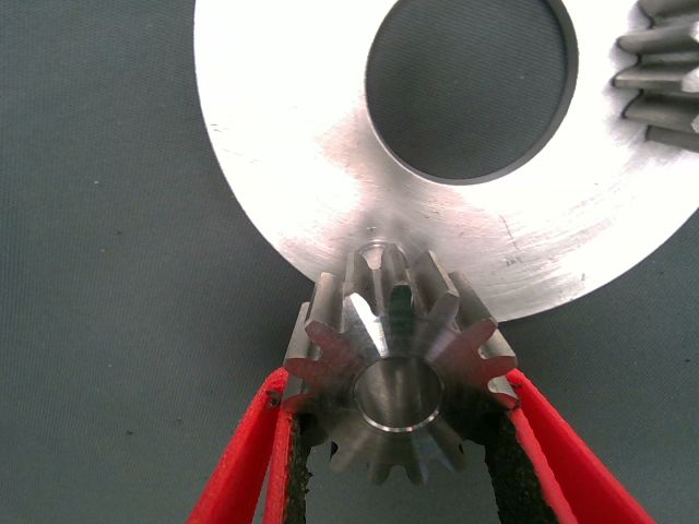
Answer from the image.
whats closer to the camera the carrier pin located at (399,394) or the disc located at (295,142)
The carrier pin
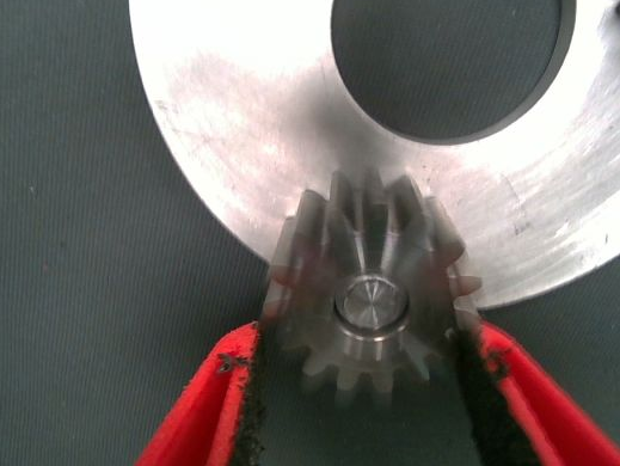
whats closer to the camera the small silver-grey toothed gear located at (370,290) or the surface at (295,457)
The small silver-grey toothed gear located at (370,290)
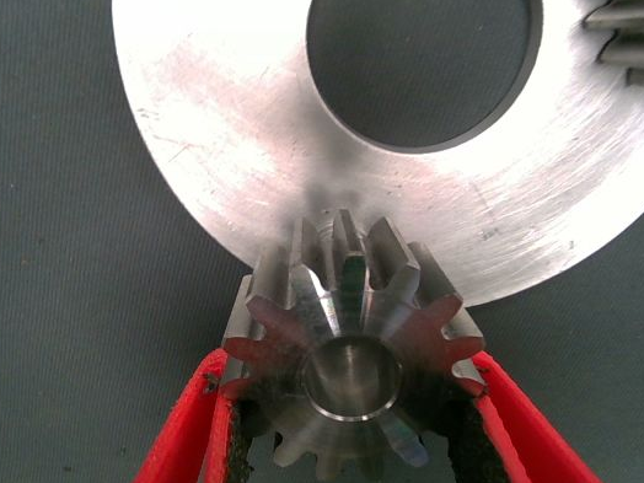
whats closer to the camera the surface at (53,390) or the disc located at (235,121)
The disc located at (235,121)
